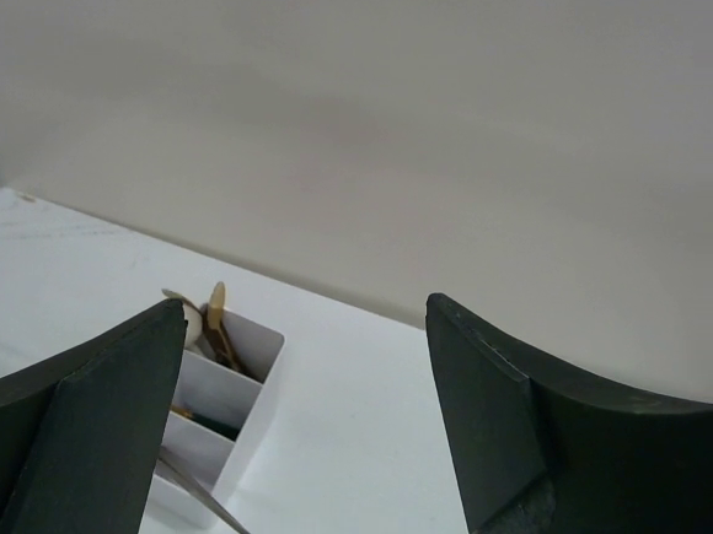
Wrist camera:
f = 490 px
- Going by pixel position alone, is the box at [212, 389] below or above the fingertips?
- below
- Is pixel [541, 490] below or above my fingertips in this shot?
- below
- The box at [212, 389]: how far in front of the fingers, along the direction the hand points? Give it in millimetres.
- 118 millimetres
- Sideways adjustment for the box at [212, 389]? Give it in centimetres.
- left 10.3 centimetres
